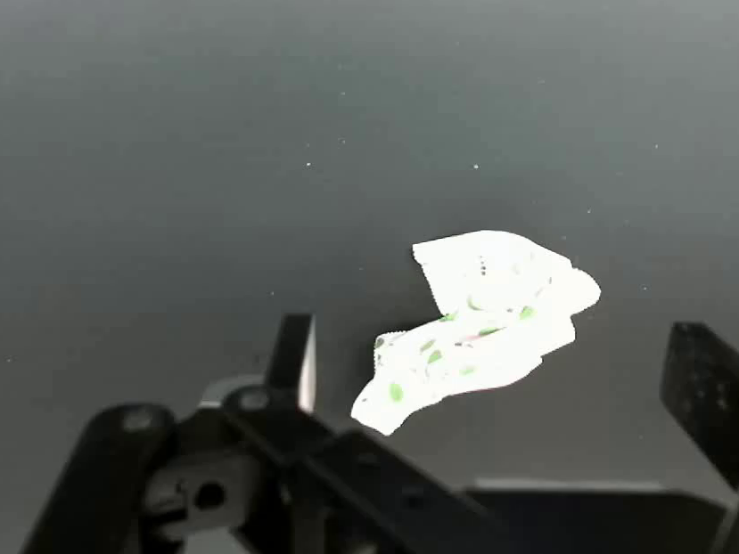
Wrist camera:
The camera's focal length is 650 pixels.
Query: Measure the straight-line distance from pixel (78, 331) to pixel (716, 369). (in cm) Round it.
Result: Around 42 centimetres
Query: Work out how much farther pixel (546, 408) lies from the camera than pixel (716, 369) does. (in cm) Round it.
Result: Around 42 centimetres
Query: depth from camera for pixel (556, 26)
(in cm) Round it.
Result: Around 45 centimetres
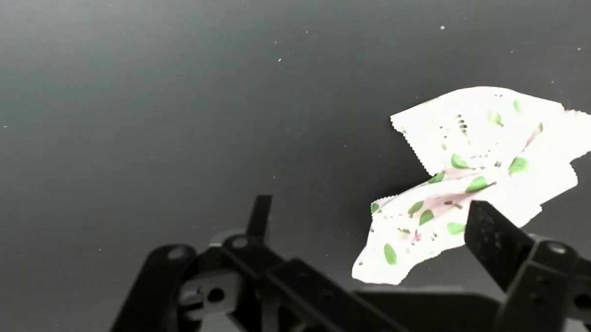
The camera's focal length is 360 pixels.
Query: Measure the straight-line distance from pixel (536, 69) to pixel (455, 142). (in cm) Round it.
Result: Around 8 centimetres
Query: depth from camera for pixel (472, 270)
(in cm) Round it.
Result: Around 33 centimetres
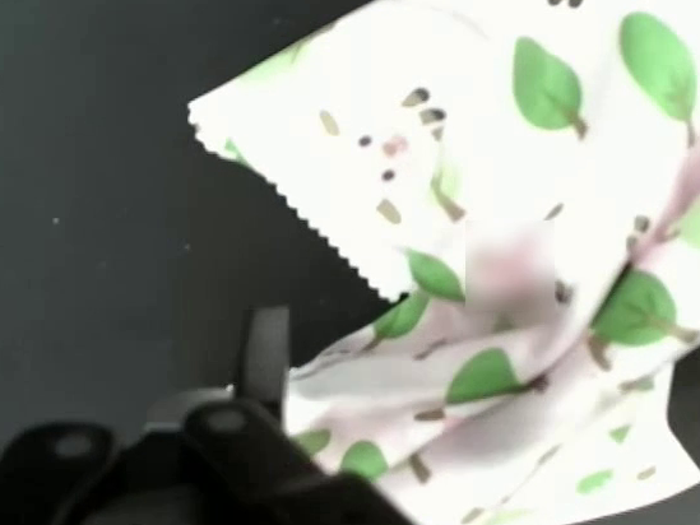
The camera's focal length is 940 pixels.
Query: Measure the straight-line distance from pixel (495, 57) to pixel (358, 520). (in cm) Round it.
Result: Around 10 centimetres
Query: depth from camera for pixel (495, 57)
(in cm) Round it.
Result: Around 16 centimetres
